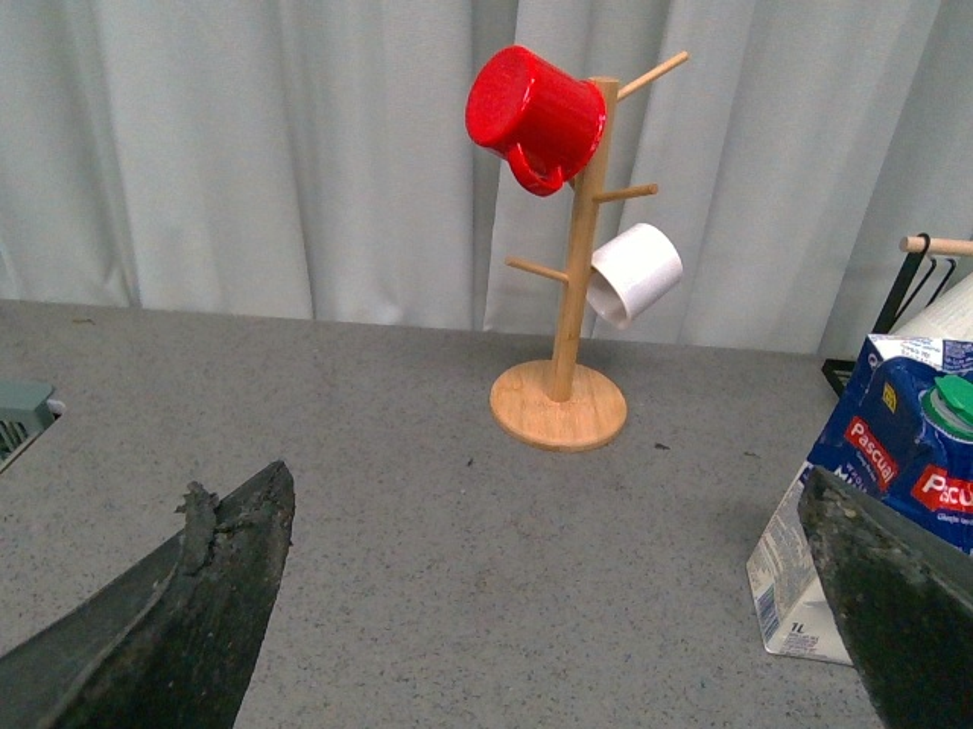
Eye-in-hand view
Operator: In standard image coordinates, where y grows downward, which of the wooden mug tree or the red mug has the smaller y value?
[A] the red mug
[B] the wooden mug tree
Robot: A
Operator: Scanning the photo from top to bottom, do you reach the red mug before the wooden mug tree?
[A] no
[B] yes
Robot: B
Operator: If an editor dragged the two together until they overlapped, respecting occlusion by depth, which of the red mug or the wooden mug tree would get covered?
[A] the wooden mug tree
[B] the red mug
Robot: A
